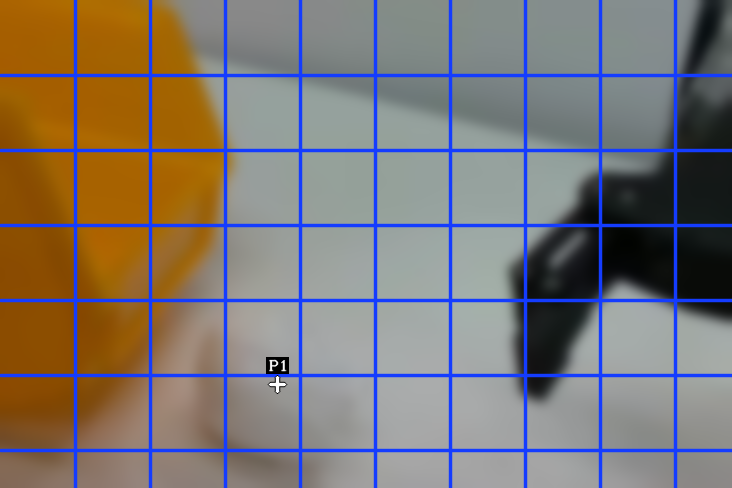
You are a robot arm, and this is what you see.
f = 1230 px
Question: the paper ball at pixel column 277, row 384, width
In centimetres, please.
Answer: My estimate is 5.7 cm.

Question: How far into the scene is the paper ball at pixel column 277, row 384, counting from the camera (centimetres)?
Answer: 42.2 cm.

